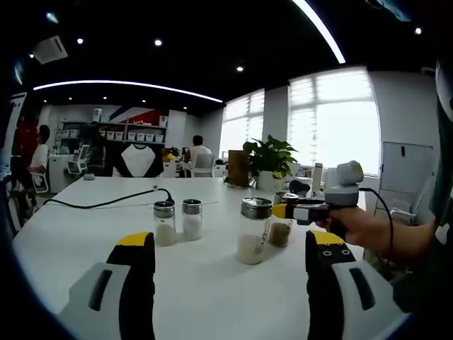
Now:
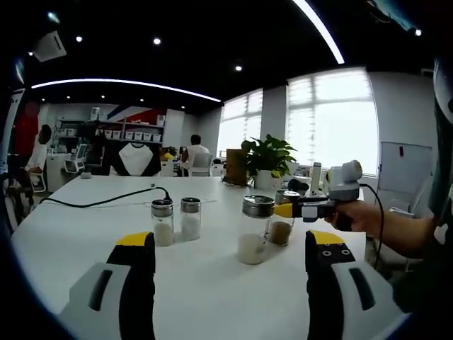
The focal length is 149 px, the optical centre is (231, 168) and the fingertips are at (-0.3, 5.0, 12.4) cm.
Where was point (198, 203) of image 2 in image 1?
[199, 204]
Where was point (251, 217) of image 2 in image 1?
[249, 218]
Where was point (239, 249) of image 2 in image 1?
[238, 250]
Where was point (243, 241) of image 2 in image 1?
[242, 242]
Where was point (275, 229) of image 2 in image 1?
[274, 230]
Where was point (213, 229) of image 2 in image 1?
[214, 230]
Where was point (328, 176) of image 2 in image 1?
[326, 177]
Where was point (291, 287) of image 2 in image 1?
[290, 287]
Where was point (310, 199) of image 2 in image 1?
[308, 201]
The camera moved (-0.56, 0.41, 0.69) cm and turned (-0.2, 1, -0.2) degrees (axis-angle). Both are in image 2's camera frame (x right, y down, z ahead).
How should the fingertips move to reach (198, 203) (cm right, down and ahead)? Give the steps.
Same point in image 1: (199, 204)
Lens distortion: small
Corrected for the turn = (199, 204) rotated by (0.2, -1, 0.2) degrees = (196, 203)
Shift in x = 196 − 198 = -2 px, too small to triangulate
Depth by eye ≈ 29.6 cm
Right of the camera ≈ -6.9 cm
Down from the camera ≈ 7.1 cm
Offset = (right, down, depth) − fingertips = (-6.9, 7.1, 29.6) − (-0.3, 5.0, 12.4) = (-6.6, 2.1, 17.2) cm
Between the fingers? no
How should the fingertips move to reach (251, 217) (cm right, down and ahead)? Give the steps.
Same point in image 1: (249, 218)
Lens distortion: small
Corrected for the turn = (249, 218) rotated by (0.2, -1, 0.2) degrees = (246, 217)
Shift in x = 246 − 251 = -5 px, too small to triangulate
Depth by eye ≈ 22.3 cm
Right of the camera ≈ 3.1 cm
Down from the camera ≈ 7.6 cm
Offset = (right, down, depth) − fingertips = (3.1, 7.6, 22.3) − (-0.3, 5.0, 12.4) = (3.4, 2.6, 9.9) cm
Between the fingers? no
